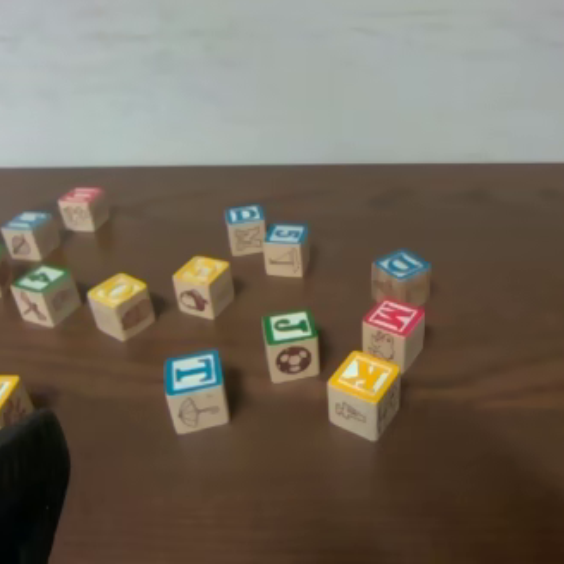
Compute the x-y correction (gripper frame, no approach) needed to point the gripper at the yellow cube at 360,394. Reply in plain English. To line the gripper up with the yellow cube at 360,394 in its own frame, it should move 11 mm to the right and 115 mm down.
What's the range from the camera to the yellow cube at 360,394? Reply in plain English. The range from the camera to the yellow cube at 360,394 is 288 mm.
